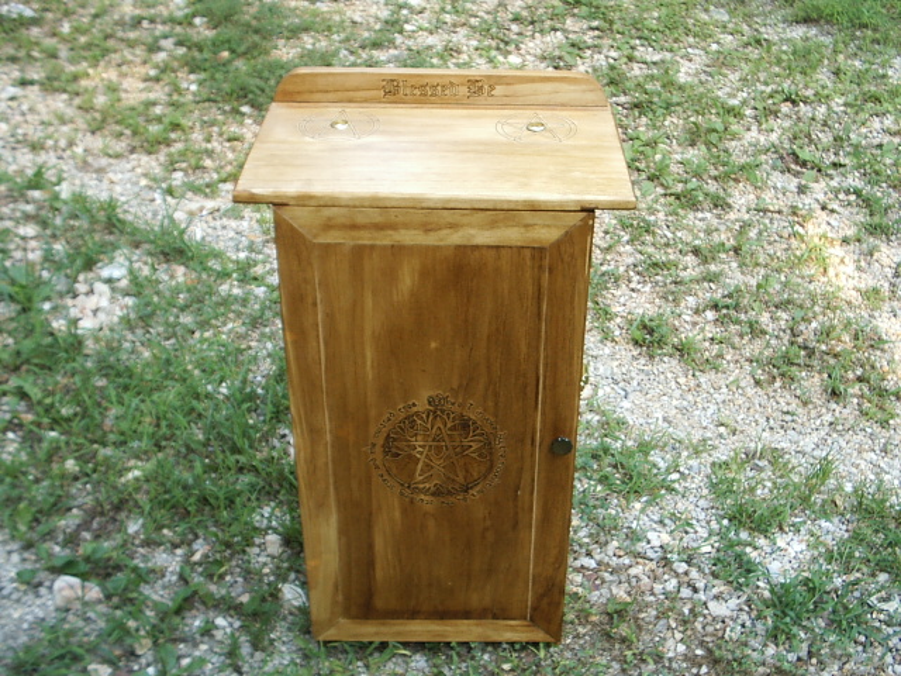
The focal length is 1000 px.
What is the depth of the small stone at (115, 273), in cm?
338.1
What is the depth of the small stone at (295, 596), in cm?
252.0
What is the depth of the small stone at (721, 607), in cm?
257.4
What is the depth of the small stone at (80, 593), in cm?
242.4
